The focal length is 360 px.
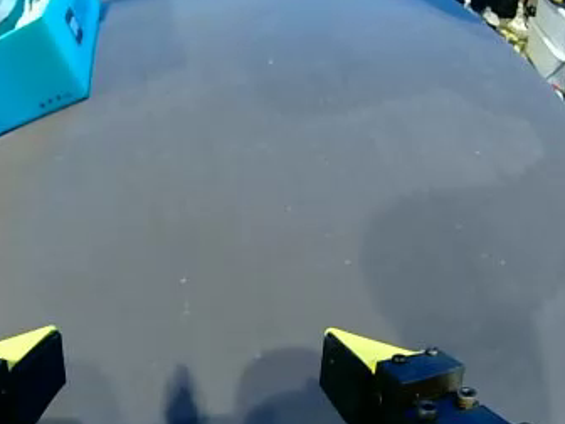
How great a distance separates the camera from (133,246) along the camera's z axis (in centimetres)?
29.0

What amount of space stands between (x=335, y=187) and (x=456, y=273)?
0.429 ft

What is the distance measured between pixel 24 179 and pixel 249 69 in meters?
0.308

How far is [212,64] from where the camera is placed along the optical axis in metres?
0.424

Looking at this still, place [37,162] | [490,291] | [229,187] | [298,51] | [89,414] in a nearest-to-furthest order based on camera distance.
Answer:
[89,414] → [490,291] → [229,187] → [37,162] → [298,51]

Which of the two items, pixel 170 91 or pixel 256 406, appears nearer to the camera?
pixel 256 406

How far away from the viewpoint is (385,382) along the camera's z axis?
0.072 metres

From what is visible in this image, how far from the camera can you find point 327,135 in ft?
1.143

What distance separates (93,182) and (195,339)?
201 mm

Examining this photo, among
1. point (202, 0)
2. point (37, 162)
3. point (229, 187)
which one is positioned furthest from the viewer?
point (202, 0)

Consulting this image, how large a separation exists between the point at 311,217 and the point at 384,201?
67 millimetres

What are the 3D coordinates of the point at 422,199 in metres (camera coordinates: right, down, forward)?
(0.128, -0.010, 0.305)

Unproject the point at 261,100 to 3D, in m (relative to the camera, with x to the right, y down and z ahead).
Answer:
(-0.020, -0.123, 0.380)

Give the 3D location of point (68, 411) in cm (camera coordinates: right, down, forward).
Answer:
(-15.7, 16.2, 21.1)

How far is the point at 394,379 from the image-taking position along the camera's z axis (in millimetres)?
70

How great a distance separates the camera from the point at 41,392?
0.074 metres

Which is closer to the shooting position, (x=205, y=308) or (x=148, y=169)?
(x=205, y=308)

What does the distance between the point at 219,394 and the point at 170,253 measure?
12.4 cm

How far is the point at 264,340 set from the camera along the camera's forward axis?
0.811 ft

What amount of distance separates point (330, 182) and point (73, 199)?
0.844 ft

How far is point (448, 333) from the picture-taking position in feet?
0.796

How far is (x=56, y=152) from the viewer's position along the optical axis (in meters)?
0.359

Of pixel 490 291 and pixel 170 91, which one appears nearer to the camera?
pixel 490 291
